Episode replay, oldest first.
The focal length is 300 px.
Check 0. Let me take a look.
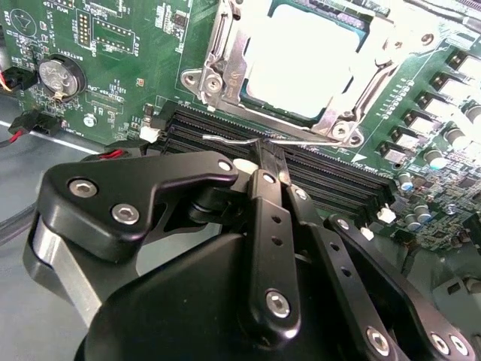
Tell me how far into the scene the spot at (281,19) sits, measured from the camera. Somewhere near 12.2 centimeters.
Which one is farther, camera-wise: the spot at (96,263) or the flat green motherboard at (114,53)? I think the flat green motherboard at (114,53).
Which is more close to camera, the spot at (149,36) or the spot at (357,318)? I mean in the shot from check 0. The spot at (357,318) is closer.
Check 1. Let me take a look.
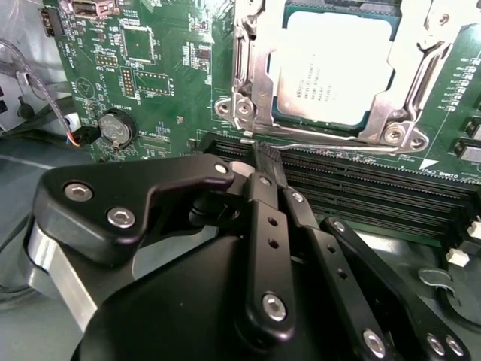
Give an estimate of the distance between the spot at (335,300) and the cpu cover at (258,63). Close to 9.9 centimeters.
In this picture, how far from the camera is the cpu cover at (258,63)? 12.9 centimeters or so.
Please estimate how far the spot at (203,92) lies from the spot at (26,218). I'd say 12.7 centimeters.
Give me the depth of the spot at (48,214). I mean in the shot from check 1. Around 6.8 centimeters.
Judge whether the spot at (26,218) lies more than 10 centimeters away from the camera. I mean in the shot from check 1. yes
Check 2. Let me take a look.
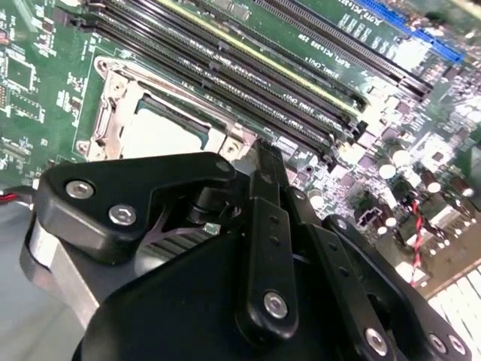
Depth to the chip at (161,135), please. I'd say 16.5 centimeters.
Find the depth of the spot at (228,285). About 7.1 centimeters from the camera.
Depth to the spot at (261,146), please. About 15.3 centimeters from the camera.
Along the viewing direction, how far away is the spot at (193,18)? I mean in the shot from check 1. I'd estimate 13.1 centimeters.
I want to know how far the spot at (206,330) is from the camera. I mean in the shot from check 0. Looks like 6.0 centimeters.
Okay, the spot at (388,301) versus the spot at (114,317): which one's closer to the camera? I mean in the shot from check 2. The spot at (114,317) is closer to the camera.
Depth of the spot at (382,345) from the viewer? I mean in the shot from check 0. Looks like 6.6 centimeters.
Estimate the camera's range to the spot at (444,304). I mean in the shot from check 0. Roughly 17.8 centimeters from the viewpoint.
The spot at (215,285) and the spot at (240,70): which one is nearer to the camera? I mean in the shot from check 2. The spot at (215,285).
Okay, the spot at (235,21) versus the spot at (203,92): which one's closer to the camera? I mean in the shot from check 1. the spot at (235,21)
